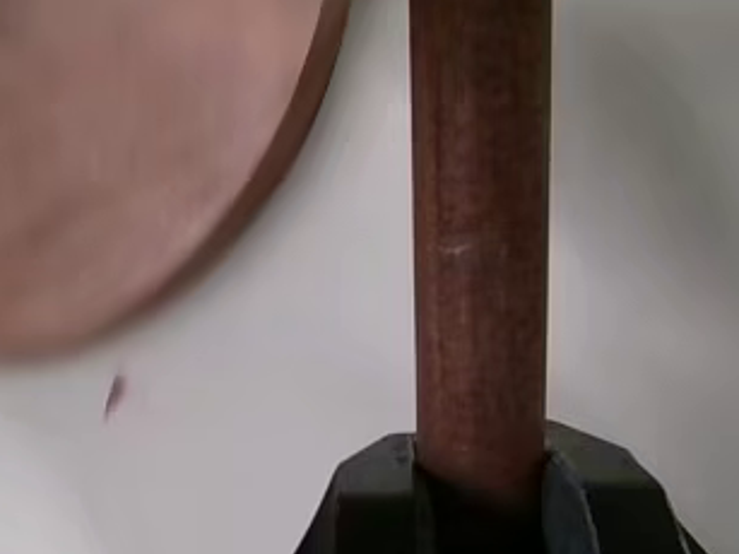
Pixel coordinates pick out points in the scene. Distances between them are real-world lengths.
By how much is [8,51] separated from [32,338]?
0.172 ft

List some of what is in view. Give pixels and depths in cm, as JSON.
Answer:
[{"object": "pole", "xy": [477, 205], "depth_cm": 8.3}]

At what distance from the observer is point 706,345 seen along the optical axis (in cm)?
14.5

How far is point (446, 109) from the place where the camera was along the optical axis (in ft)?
0.28

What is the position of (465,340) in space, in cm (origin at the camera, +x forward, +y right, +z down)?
(8.3, 0.8, 0.6)

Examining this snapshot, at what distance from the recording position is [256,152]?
0.16 meters

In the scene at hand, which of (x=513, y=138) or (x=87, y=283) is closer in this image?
(x=513, y=138)

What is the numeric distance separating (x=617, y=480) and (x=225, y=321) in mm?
104

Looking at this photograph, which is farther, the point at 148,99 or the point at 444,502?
the point at 148,99

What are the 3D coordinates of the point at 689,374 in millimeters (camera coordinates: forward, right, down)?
(145, 49, 15)

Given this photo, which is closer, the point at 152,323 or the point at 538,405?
the point at 538,405

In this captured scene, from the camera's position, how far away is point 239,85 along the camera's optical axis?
6.50 inches

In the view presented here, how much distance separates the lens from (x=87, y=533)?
0.570 ft

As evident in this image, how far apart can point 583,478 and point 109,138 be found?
118 millimetres

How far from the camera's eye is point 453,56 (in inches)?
3.30

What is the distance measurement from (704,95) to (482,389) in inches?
3.10

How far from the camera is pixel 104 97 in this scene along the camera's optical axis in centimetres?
17.1

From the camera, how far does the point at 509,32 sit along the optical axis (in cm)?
8.4
